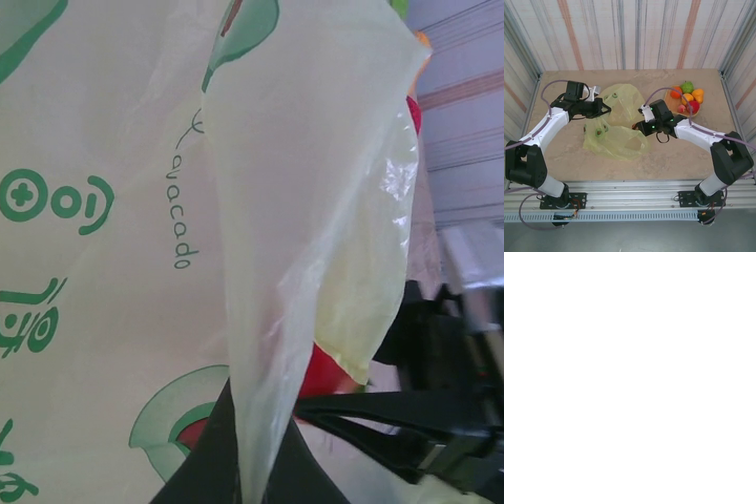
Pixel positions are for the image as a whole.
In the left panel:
how far past point column 479, row 389 is point column 131, row 92, depth-wise
I need it in metres. -> About 0.078 meters
Tell me how far into the scene point column 123, row 59 sits, measured from the camera. I need it in metres. -> About 0.274 meters
I'm checking: the bag @ column 103, row 210 further than 0.5 meters from the camera? (Y/N) -> N
Find the depth of point column 3, row 148. I need it in metres. -> About 0.218 meters
What's the distance from my viewpoint to point column 181, row 246? I need it in metres. -> About 0.297 meters
What's the distance from my viewpoint to point column 502, row 402? I need it in metres. -> About 0.193 meters
the depth at point column 469, row 156? I need it in metres. -> About 0.681 meters
